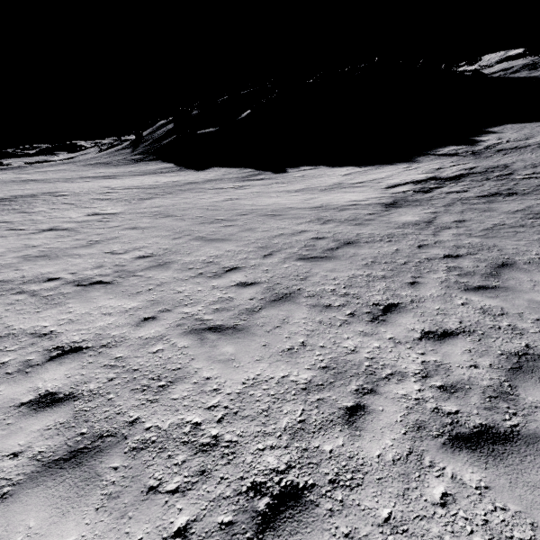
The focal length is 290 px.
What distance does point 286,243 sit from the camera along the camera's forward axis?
985 centimetres

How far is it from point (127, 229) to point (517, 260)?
13680 millimetres

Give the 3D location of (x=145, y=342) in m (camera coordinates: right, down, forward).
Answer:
(-2.15, 1.24, 5.02)

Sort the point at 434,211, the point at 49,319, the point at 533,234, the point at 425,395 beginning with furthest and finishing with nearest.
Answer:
the point at 434,211 → the point at 533,234 → the point at 49,319 → the point at 425,395

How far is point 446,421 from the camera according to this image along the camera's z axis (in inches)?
134

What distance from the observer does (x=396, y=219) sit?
39.3ft

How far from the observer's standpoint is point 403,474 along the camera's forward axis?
2.87m

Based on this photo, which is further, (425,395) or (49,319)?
(49,319)

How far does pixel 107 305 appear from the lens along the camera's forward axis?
632 cm

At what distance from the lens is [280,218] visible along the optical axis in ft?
43.0

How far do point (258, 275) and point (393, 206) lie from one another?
9759mm

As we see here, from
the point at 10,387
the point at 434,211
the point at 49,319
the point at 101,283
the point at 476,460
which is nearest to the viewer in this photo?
the point at 476,460

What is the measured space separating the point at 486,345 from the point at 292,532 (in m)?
4.12

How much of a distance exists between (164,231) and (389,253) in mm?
8664

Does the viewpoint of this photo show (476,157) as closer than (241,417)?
No

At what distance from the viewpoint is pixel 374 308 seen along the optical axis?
19.2 ft

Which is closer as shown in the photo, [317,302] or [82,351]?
[82,351]

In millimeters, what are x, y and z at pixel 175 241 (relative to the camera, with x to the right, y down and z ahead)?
(-3476, -1057, 10581)

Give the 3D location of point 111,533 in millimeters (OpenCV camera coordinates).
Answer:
(-1344, 2225, 2503)

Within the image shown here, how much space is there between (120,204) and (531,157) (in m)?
28.0

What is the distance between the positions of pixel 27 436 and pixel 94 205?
18420 millimetres

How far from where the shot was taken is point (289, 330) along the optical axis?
525 centimetres

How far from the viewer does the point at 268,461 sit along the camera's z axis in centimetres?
303
